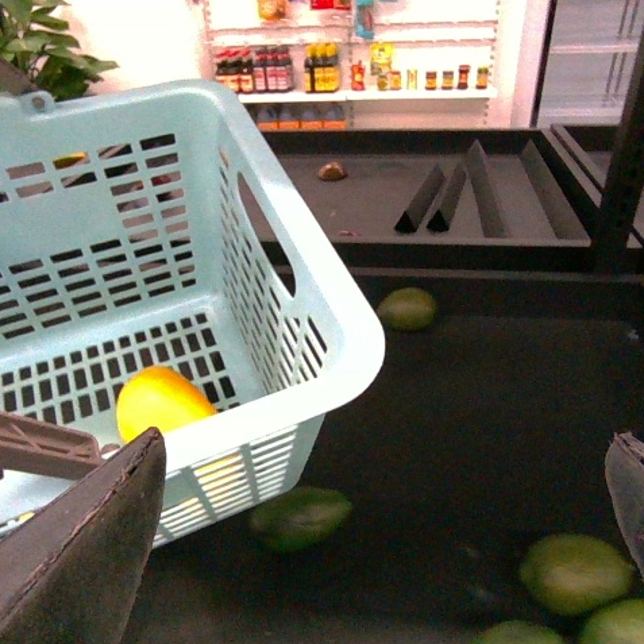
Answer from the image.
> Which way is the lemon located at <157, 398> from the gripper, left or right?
left
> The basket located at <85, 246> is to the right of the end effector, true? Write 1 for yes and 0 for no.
0
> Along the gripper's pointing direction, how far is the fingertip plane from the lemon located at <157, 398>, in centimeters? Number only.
22.0
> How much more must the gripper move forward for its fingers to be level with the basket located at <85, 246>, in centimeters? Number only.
32.2
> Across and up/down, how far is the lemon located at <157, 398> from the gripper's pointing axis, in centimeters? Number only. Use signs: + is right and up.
-13.6, -15.6
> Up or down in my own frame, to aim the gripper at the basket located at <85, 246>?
down
